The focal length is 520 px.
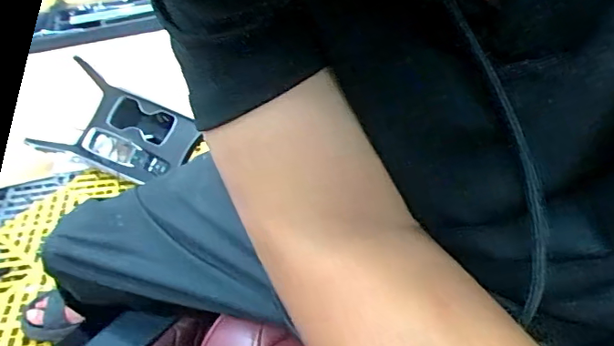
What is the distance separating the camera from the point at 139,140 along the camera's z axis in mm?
1432

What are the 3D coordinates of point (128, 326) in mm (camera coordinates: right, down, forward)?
(-225, 194, 660)

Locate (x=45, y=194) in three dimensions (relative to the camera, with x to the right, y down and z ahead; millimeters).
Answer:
(-697, 57, 1389)

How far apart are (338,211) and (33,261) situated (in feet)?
4.08

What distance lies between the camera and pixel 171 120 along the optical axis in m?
1.44

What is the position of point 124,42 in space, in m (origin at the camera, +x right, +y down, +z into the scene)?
(-0.593, -0.424, 1.694)

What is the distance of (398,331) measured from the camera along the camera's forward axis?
0.20 meters

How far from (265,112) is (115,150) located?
51.37 inches

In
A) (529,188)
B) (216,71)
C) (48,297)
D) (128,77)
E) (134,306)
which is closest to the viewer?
(529,188)

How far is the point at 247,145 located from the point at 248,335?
0.28 m

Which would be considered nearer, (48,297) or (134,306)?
(134,306)

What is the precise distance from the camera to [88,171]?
143.2 cm

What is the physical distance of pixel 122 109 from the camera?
4.830ft

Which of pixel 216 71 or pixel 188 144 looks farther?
pixel 188 144

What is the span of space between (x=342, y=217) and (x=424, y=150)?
50 mm

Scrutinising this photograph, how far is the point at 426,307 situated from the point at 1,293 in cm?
123.5

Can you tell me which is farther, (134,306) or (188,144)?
(188,144)

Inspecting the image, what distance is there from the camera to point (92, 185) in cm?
139.6

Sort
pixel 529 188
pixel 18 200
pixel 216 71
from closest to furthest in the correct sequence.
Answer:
pixel 529 188
pixel 216 71
pixel 18 200

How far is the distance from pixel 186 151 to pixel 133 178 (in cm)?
15.6

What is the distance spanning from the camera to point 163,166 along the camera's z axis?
136.8 cm

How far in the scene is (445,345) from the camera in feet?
0.66

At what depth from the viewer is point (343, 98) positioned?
24.0 centimetres
